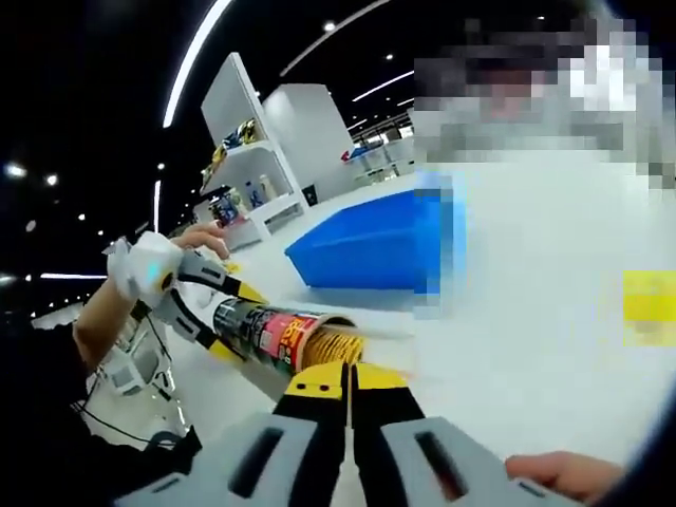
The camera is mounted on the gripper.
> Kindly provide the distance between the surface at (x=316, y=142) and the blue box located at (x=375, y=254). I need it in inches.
122.6 in.
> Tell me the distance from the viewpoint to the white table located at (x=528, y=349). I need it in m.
0.111 m.
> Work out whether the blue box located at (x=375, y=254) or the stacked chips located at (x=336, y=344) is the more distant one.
The blue box.
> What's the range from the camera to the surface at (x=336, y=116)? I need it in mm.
3219 mm.
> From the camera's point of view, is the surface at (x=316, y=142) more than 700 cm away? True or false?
False.
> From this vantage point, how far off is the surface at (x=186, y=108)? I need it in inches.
79.9 in.
